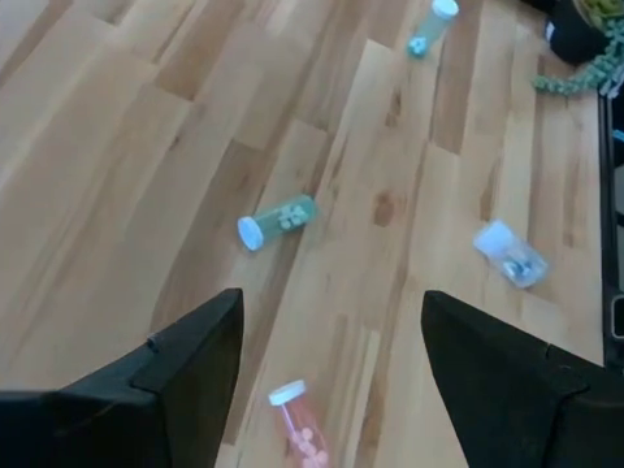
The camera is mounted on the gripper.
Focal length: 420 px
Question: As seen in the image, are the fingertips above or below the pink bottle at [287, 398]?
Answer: above

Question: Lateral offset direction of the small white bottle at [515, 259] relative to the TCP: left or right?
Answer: right

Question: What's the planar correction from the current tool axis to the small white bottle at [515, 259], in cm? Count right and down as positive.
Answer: (18.8, 9.8)

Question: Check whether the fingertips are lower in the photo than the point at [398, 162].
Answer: yes

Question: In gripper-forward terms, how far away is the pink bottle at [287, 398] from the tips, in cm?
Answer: 13.7

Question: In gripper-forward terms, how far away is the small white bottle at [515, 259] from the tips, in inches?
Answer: 10.5

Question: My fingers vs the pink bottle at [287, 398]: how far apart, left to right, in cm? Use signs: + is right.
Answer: -2.1

